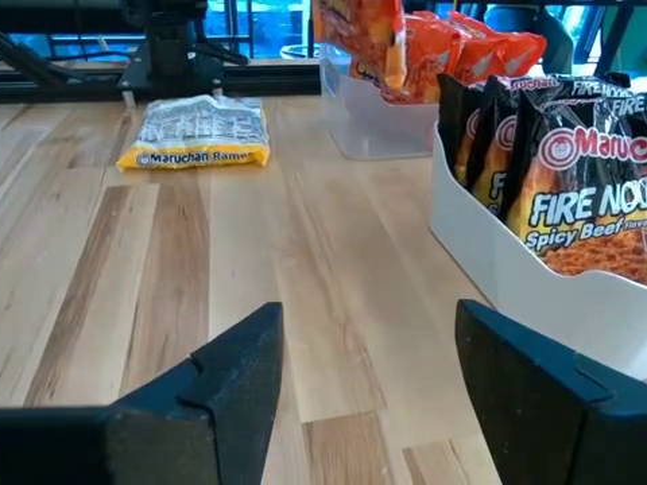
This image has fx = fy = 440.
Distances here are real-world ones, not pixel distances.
[request] The spot at pixel (546, 113) is how far from the spot at pixel (77, 69)? No need to be exact.
[reply] 587 mm
[request] ok so the spot at pixel (473, 181) and the spot at pixel (546, 113), which one is further away from the camera in this shot
[reply] the spot at pixel (473, 181)
[request] Need depth of the spot at pixel (309, 431) from the camera. No need to be exact.
[reply] 208 mm
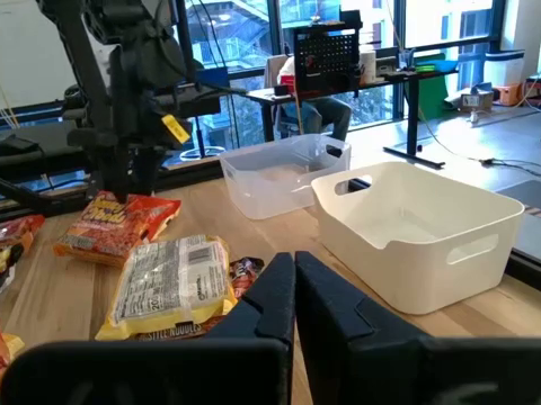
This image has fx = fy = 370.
[request] The spot at pixel (519, 221) is how far from the spot at pixel (36, 315)? No need to be exact.
[reply] 495 mm
[request] ok so the spot at pixel (167, 133) and the spot at pixel (11, 55), which one is further away from the camera in this shot
[reply] the spot at pixel (11, 55)
[request] Need depth of the spot at pixel (517, 176) from the camera. No need to be exact.
[reply] 2711 mm
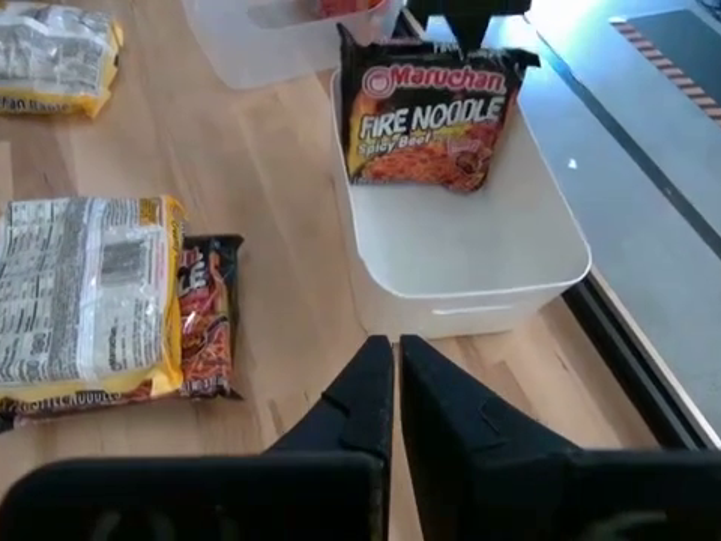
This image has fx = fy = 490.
[request] The spot at pixel (637, 468) is how far from the spot at pixel (220, 391)? No need to be exact.
[reply] 265 mm
[request] ok so the spot at pixel (633, 166) and the spot at pixel (199, 60), which one is further away from the camera in this shot
[reply] the spot at pixel (633, 166)
[request] Need depth of the spot at pixel (637, 468) from the camera. No need to be exact.
[reply] 35 mm
